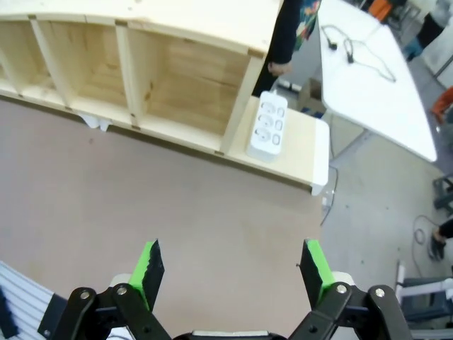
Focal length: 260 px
Find the true width of the white power strip located at column 265, row 145. Measure in mm. No need to be exact.
68
How far is the white power strip located at column 265, row 145 from me, looking through this camera (mm)? No need to be exact.
536
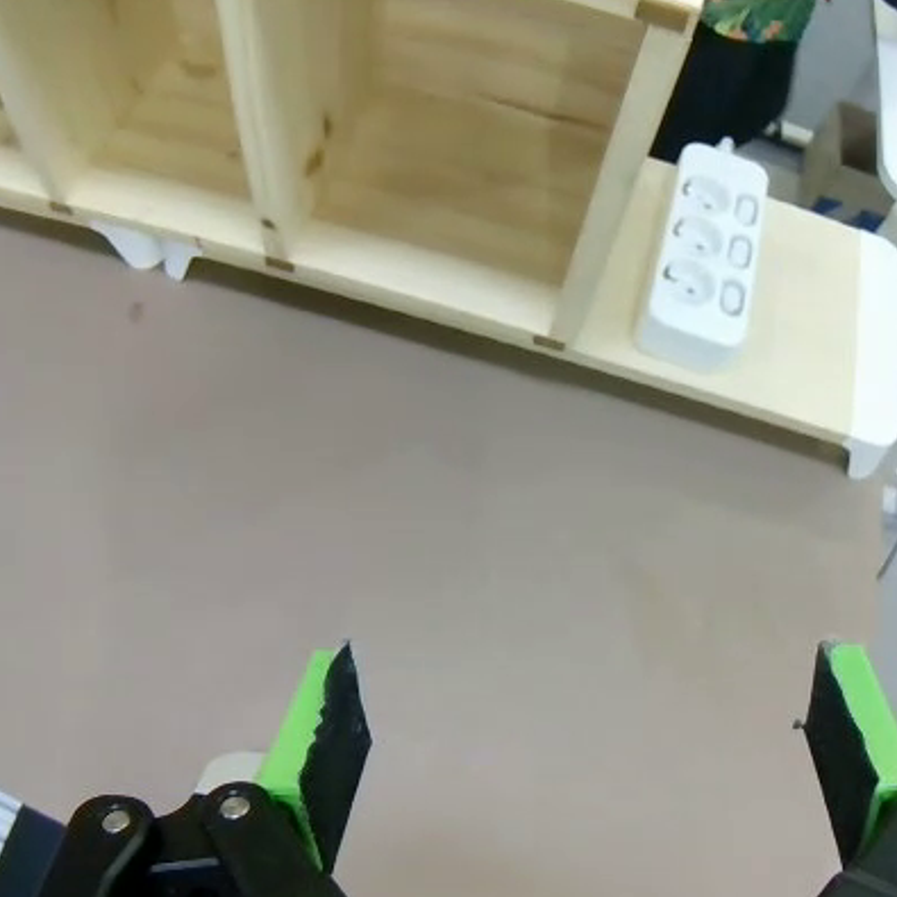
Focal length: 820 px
How far is the white power strip located at column 702, row 282 from me, looking through this camera (mm)? No need to be exact.
543
